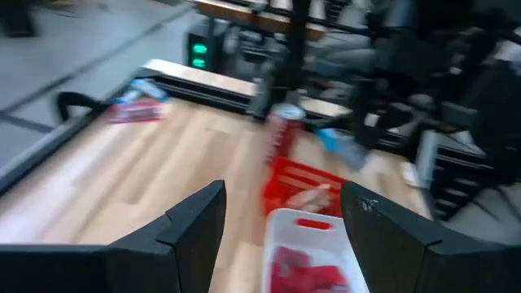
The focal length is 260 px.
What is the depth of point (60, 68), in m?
2.294
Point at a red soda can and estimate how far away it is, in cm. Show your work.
Pixel: (286, 115)
Opposite edges: (266, 129), (296, 136)
Size in pixels = sqrt((296 - 266)^2 + (136 - 129)^2) = 31 px
True size: about 6.0 cm
Distance from the camera = focal length * true size / size in pixels = 260 * 6.0 / 31 = 50.3 cm
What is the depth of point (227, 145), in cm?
58.2
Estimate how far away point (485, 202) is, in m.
1.898
